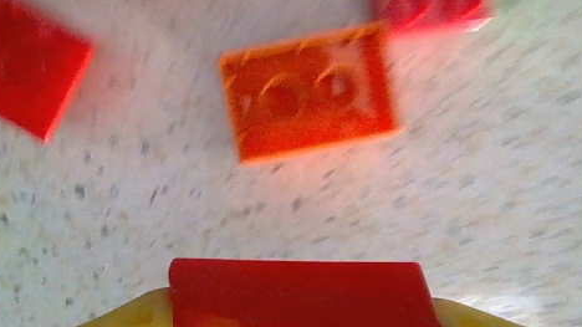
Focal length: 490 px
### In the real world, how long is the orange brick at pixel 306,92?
around 4.6 centimetres

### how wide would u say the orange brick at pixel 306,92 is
around 3.1 centimetres

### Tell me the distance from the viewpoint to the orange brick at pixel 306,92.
around 13.9 centimetres

